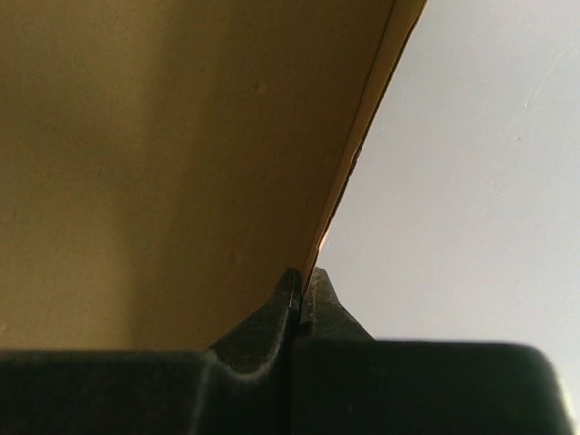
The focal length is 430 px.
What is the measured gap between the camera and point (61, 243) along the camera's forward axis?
191mm

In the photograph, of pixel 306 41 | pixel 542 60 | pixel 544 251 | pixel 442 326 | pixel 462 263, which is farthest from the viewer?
pixel 442 326

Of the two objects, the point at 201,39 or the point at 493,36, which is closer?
the point at 201,39

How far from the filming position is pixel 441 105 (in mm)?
527

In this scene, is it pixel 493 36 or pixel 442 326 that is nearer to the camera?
pixel 493 36

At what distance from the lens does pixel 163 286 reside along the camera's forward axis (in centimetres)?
18.9

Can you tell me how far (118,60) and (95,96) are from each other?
0.057 ft

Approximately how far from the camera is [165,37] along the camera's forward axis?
6.80 inches

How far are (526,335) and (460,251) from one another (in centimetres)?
16.1

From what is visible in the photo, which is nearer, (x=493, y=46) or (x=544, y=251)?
(x=493, y=46)

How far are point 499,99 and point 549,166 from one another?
0.347 ft

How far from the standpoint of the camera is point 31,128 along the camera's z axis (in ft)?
0.596

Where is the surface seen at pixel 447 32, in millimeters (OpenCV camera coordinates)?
(185, -217, 493)

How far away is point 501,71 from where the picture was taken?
48.8 cm

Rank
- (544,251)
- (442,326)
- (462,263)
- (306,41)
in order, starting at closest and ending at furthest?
(306,41) < (544,251) < (462,263) < (442,326)

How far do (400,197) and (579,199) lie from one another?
8.85 inches

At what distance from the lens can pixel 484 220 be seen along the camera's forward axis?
1.853ft

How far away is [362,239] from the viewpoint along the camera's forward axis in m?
0.642

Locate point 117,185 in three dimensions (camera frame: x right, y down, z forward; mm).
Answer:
(-71, -13, 185)

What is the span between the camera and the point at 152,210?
184 mm

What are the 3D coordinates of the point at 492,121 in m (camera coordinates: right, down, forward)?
(0.250, -0.118, 0.513)

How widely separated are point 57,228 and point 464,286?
56.0 centimetres

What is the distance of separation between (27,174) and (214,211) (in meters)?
0.078
